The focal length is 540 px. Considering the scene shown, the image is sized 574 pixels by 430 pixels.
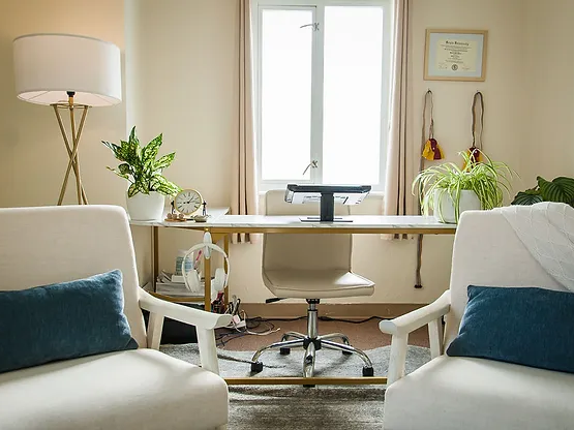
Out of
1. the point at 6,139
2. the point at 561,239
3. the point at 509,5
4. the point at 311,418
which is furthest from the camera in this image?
the point at 509,5

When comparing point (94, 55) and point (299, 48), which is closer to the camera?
point (94, 55)

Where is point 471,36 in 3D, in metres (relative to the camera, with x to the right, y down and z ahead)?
(1.23, -1.19, 3.60)

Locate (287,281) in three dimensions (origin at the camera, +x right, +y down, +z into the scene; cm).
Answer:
(0, 32, 257)

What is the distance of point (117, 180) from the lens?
311 cm

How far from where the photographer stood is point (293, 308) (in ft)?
12.1

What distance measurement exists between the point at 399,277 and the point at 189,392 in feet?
8.17

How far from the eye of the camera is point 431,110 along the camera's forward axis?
3629 millimetres

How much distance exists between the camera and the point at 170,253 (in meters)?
3.67

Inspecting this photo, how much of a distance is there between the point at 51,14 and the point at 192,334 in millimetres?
1924

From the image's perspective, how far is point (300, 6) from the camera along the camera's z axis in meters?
3.62

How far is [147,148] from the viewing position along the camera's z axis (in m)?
2.65

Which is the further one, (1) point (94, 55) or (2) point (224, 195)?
(2) point (224, 195)

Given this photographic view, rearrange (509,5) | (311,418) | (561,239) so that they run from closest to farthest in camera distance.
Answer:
(561,239), (311,418), (509,5)

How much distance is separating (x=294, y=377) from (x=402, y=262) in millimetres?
1563

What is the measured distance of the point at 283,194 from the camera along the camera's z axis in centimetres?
283

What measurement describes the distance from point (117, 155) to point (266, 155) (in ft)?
4.31

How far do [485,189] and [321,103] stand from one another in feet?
5.25

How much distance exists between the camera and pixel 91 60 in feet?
8.13

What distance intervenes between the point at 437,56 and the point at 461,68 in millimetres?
183

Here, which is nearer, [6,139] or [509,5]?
[6,139]

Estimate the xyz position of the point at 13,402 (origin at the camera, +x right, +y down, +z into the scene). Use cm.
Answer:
(-68, 46, 135)

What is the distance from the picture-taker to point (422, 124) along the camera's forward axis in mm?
3628
